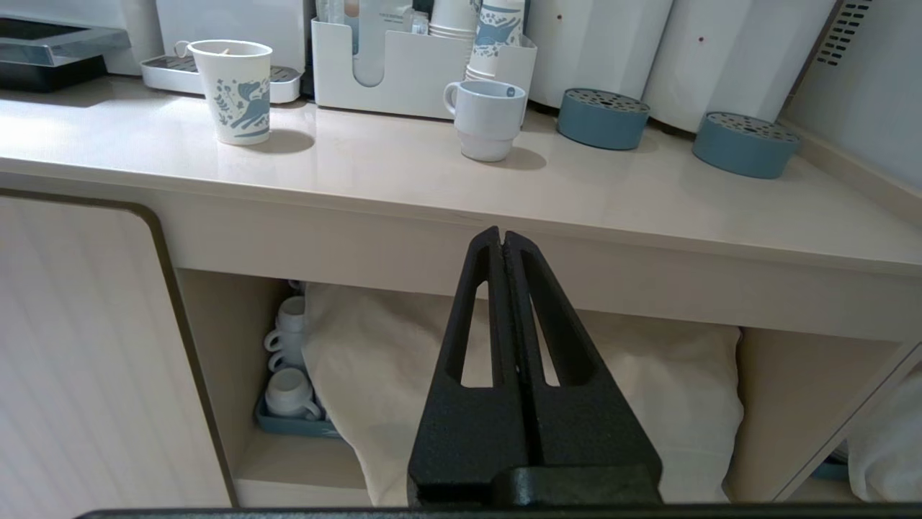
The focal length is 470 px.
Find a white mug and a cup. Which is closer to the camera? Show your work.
White mug: at (289, 390), depth ≈ 74.7 cm
Cup: at (485, 107), depth ≈ 48.9 cm
Depths: 48.9 < 74.7
Answer: cup
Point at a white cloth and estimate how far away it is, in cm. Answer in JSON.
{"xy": [372, 343], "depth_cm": 72.0}
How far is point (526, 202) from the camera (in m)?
0.459
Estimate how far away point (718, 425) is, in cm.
75.0
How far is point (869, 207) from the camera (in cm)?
56.5
